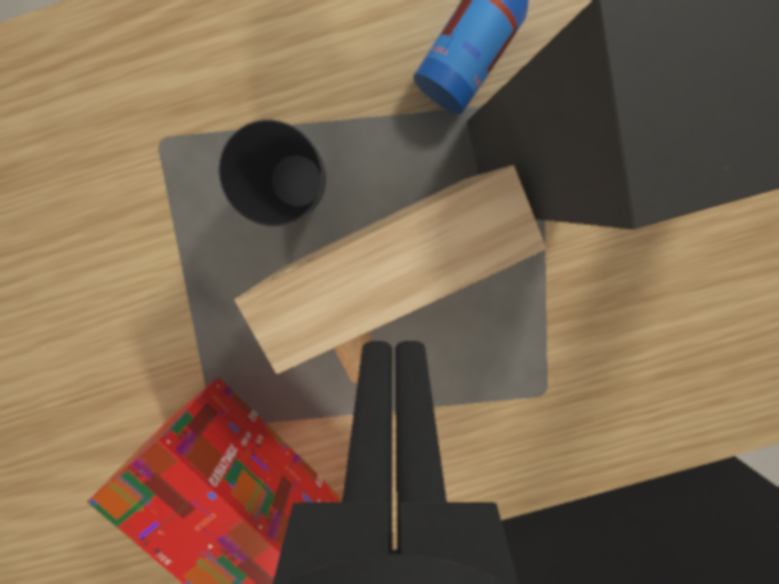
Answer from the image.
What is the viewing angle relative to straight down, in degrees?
12
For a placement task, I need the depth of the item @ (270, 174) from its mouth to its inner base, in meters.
0.093
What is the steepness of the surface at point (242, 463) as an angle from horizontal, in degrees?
90
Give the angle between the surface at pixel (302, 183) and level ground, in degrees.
0
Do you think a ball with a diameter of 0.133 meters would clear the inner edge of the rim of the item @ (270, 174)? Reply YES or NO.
NO.
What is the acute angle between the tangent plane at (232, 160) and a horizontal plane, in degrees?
87
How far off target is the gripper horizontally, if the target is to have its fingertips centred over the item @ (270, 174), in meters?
0.116
